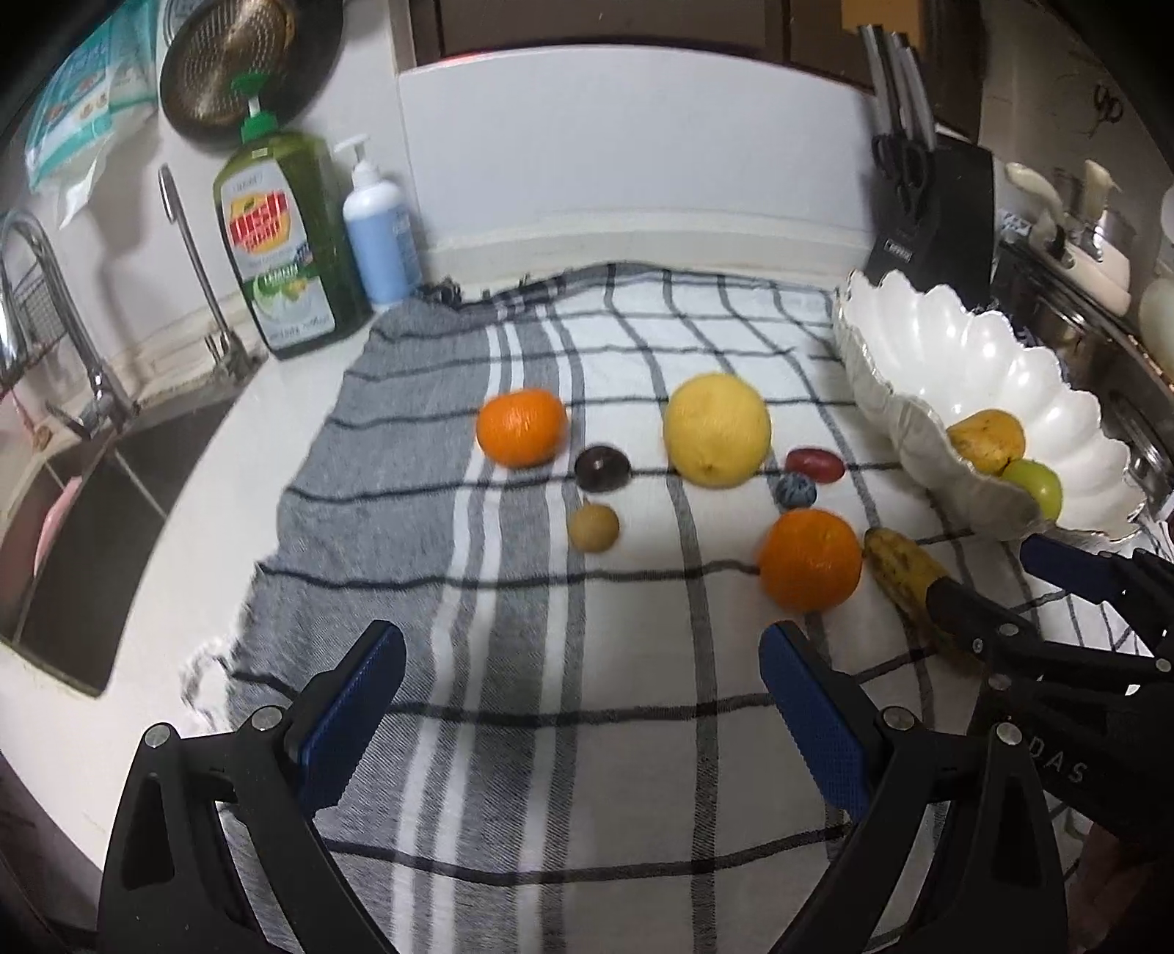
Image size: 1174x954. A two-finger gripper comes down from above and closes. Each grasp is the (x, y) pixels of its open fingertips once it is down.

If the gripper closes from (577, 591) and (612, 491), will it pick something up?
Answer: No

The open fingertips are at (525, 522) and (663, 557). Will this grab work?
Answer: Yes

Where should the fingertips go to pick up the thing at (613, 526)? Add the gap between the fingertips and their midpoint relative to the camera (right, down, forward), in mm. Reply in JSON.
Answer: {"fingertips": [[545, 539], [641, 534]], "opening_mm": 44, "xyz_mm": [5, 18, 207]}

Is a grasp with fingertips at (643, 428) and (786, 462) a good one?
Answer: Yes

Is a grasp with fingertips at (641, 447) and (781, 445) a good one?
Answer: Yes

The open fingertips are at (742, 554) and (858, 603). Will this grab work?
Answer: Yes

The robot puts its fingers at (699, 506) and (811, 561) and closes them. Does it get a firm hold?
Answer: No

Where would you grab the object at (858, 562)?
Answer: [[743, 535], [862, 618]]

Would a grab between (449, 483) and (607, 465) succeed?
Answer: No

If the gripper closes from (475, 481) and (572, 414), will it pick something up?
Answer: Yes

